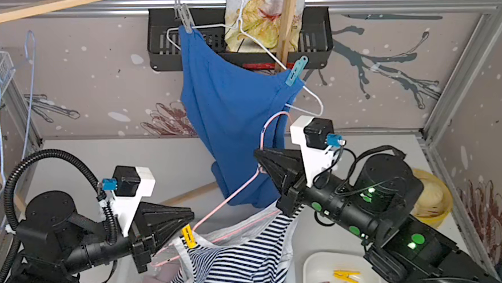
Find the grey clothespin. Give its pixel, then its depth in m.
(183, 10), 0.796 m
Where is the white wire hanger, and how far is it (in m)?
(239, 24), 0.914 m
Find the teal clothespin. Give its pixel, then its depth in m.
(295, 74), 0.717 m
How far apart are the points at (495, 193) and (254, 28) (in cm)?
70.7
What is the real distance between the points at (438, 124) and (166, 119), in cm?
80.4
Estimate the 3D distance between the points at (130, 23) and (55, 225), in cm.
69.0
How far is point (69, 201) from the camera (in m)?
0.506
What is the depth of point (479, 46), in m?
1.021
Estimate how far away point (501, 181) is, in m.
0.982
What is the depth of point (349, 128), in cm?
128.7
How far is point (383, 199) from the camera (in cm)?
49.2
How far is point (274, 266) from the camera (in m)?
0.835
